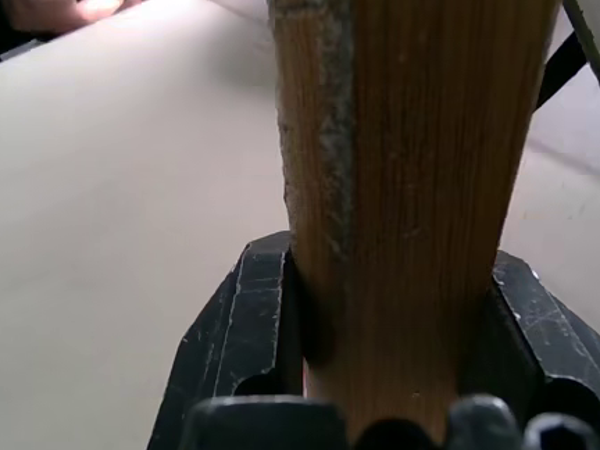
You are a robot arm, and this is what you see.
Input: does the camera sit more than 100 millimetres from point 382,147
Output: no
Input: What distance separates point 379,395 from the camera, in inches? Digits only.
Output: 3.5
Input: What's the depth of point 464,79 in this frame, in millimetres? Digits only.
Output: 61
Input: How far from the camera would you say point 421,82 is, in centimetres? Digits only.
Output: 6.1
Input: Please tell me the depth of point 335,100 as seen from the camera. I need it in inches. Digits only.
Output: 2.5
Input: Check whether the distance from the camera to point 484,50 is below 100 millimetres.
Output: yes
